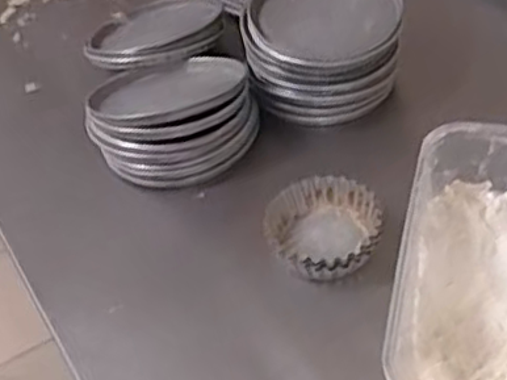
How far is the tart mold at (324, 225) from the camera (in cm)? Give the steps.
Edge pixels: (262, 223), (383, 223)
Actual size ≈ 10.4 cm
Size in pixels = 383 - 262 = 121 px
Focal length ≈ 830 px
Depth = focal length * actual size / size in pixels = 830 * 10.4 / 121 = 71.3 cm
